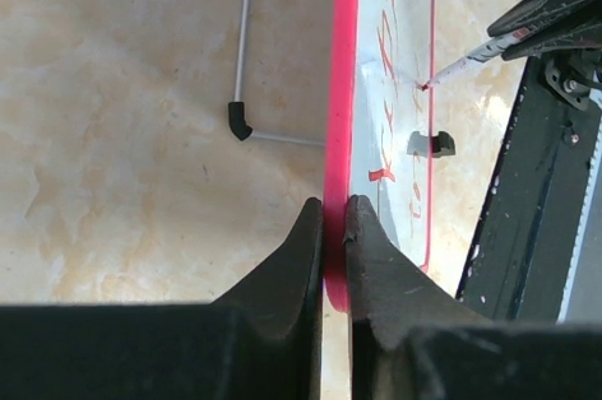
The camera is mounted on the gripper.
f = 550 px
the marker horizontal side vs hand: right
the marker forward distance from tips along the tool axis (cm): 17.0
